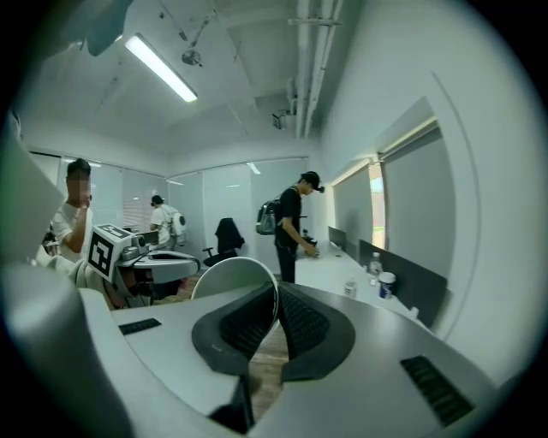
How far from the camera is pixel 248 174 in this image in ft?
8.42

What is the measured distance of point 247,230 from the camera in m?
2.62

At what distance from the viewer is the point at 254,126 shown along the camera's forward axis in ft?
8.10

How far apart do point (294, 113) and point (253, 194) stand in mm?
1754

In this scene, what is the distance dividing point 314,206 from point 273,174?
102.5 cm

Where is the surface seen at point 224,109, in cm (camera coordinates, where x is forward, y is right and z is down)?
(240.9, -122.8, -259.5)

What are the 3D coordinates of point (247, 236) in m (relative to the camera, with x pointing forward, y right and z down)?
(2.625, -0.597, 0.341)

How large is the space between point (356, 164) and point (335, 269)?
108.8cm

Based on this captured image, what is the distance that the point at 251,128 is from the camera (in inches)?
97.60

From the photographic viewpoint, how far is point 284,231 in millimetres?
1305

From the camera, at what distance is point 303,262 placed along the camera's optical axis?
130.8 centimetres

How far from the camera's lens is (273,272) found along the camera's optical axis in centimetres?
259.4

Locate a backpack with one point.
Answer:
(267, 218)

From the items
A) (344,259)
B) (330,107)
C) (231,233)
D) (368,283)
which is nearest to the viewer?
(368,283)

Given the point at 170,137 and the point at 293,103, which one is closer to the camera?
the point at 293,103

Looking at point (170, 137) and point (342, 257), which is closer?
point (342, 257)

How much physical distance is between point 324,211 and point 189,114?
12.576 feet

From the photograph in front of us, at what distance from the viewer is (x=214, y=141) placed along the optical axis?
254.6cm

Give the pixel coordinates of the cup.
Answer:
(233, 281)
